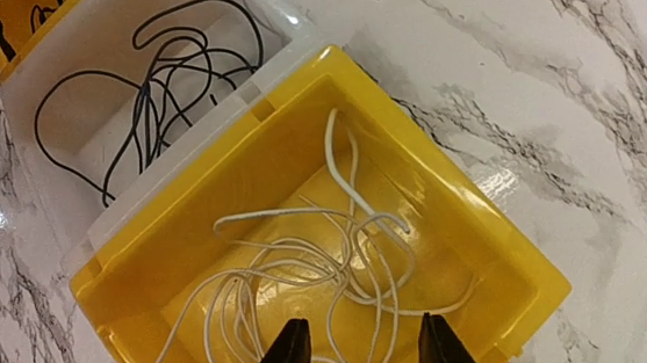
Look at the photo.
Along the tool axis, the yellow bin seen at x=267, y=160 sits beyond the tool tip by 73 mm.
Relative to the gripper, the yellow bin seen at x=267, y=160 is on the left.
